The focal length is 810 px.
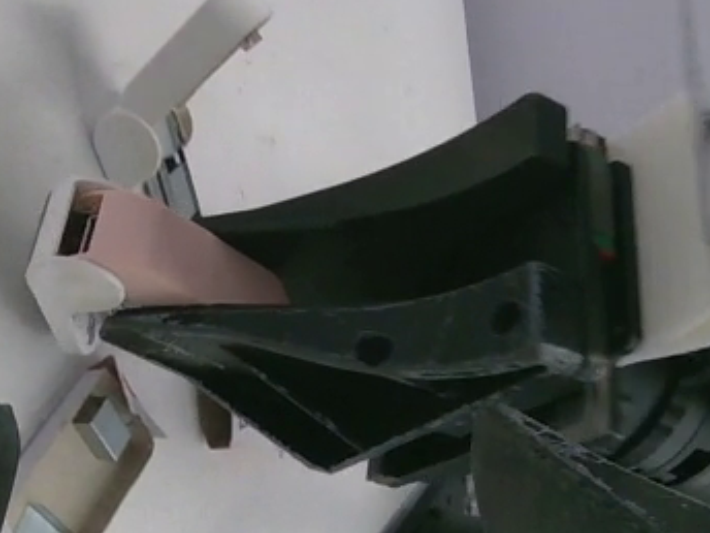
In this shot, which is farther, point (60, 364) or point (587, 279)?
point (60, 364)

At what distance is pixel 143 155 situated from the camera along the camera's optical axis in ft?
0.878

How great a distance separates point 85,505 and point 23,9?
0.523ft

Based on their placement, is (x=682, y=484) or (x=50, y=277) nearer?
(x=50, y=277)

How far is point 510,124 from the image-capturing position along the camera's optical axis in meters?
0.199

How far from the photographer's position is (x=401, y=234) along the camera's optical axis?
8.45 inches

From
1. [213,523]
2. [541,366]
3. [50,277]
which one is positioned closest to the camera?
[541,366]

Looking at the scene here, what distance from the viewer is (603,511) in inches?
3.72

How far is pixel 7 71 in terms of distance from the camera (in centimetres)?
23.7

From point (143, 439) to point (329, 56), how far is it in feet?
0.880

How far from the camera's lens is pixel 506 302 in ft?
0.577

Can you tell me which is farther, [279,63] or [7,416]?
[279,63]

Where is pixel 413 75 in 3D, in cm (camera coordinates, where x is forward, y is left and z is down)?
(59.8, -4.0, -13.5)

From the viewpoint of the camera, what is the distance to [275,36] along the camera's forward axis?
40.4 centimetres

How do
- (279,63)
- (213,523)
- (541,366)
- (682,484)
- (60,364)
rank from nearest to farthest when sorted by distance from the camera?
(541,366) < (682,484) < (60,364) < (213,523) < (279,63)

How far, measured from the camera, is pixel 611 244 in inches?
7.49

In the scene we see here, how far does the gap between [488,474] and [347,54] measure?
0.385m

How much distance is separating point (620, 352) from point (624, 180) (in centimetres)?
4.3

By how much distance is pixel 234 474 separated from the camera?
33.9 centimetres

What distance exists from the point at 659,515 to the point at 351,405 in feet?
0.425

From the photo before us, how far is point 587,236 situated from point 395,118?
0.381 meters

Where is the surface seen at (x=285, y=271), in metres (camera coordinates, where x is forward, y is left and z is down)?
(0.231, 0.020, 0.002)

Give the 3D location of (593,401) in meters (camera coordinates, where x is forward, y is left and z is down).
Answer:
(0.176, -0.049, 0.028)
